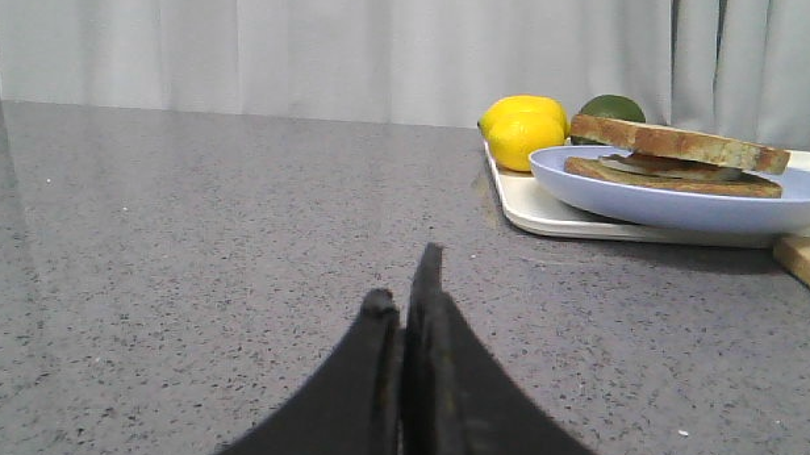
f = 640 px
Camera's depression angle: 22 degrees
